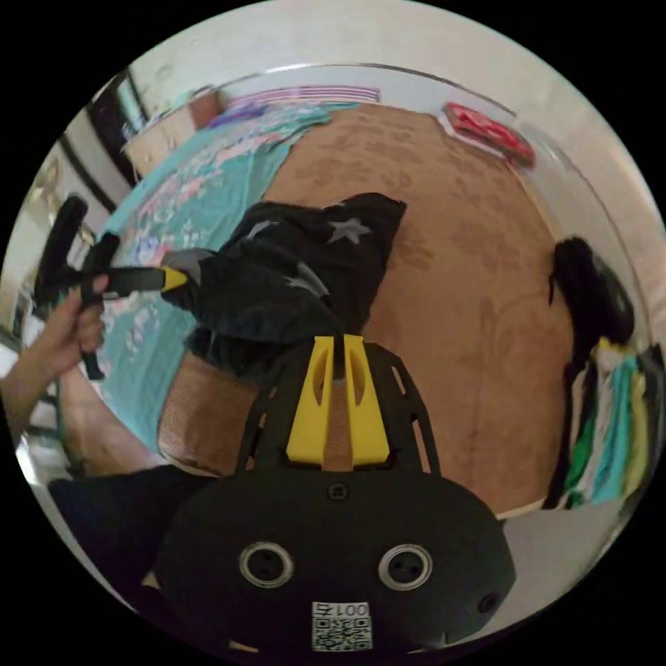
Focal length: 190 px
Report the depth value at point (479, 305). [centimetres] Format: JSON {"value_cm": 36.4}
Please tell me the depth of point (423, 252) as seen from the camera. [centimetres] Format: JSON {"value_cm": 40.2}
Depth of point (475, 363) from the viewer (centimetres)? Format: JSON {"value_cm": 33.1}
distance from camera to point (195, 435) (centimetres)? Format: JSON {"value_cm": 28.7}
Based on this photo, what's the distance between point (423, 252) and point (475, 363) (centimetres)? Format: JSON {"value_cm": 27.1}
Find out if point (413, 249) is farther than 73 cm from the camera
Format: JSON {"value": false}
